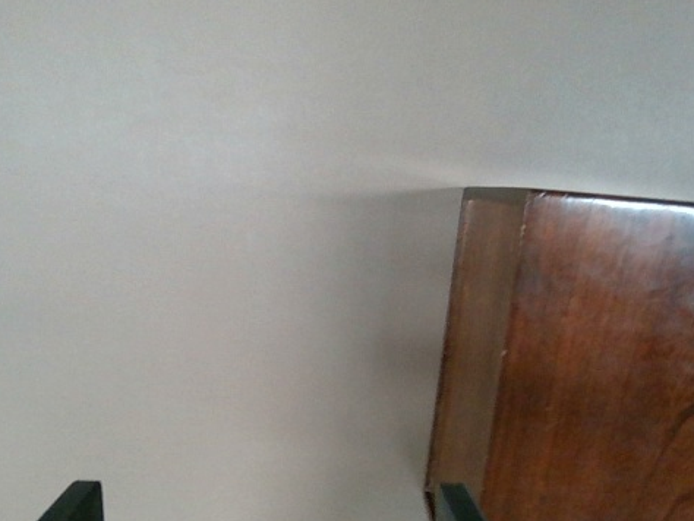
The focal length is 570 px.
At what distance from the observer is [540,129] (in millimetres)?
587

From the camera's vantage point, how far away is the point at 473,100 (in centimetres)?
58.4

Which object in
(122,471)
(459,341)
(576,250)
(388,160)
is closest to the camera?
(576,250)

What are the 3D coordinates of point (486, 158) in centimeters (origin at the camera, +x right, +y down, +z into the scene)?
(14.0, -10.1, 59.1)

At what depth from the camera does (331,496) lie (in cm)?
63.7

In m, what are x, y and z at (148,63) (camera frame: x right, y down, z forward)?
(-0.203, -0.200, 0.577)

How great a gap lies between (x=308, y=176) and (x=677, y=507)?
0.424 metres

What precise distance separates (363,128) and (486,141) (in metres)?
0.124

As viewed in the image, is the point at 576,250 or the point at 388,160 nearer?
the point at 576,250

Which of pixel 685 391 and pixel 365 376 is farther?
pixel 365 376

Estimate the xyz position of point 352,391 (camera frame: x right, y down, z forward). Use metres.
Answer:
(0.005, 0.145, 0.621)

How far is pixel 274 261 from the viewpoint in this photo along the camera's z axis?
60.3cm

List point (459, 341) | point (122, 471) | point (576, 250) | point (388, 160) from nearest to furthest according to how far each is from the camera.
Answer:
point (576, 250) < point (459, 341) < point (388, 160) < point (122, 471)

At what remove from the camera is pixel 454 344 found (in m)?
0.560

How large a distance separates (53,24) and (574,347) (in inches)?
22.57

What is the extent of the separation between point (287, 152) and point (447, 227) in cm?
18.2

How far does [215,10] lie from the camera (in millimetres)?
572

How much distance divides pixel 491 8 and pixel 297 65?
0.194m

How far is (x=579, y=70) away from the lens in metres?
0.581

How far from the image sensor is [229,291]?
60.7 centimetres

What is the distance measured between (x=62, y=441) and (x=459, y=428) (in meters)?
0.455

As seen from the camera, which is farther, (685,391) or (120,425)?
(120,425)

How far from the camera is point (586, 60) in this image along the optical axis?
580mm
